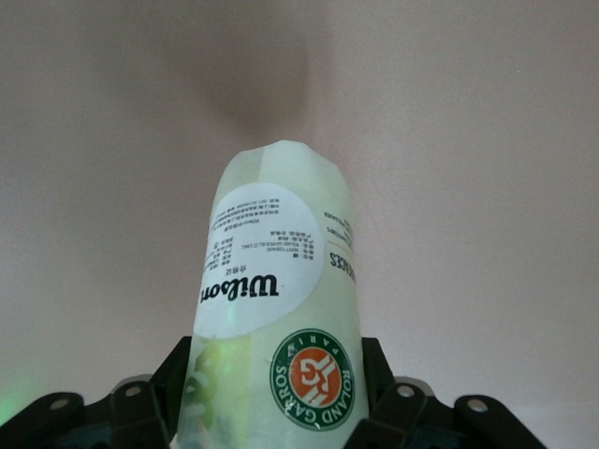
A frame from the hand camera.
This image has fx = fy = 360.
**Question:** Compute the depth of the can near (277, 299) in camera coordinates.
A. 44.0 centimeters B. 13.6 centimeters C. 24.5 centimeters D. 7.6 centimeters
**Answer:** B.

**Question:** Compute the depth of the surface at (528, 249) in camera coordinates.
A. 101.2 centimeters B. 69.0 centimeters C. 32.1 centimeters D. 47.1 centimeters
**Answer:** C.

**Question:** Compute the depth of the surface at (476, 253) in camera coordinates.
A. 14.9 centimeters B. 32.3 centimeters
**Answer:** B.

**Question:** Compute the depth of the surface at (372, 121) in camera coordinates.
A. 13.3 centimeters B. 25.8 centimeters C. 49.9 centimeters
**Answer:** B.

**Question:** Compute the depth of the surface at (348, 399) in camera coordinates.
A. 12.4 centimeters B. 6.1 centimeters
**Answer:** A.

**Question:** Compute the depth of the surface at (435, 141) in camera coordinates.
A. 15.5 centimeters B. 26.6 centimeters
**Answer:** B.

